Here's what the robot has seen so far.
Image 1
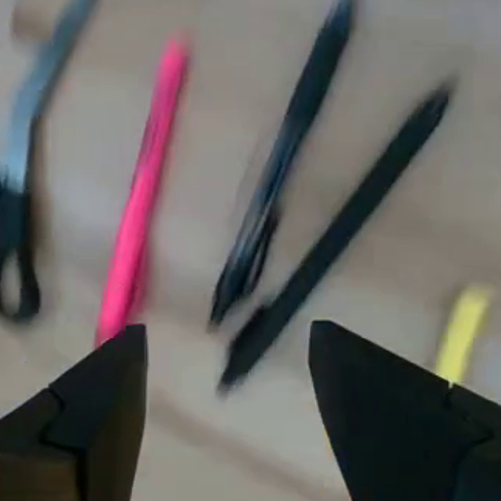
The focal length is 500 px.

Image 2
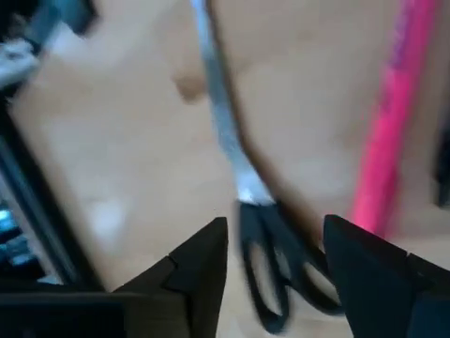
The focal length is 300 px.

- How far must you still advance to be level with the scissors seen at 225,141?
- The scissors seen at 225,141: 4.9 cm.
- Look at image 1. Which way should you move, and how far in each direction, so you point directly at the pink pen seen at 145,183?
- The offset is 2.5 cm left and 1.0 cm up.
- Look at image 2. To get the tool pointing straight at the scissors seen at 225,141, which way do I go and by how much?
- About 2.0 cm left and 1.9 cm up.
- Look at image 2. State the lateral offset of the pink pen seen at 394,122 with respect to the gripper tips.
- 3.8 cm right, approximately.
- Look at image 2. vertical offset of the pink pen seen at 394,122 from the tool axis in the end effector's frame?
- Estimate: 3.7 cm up.
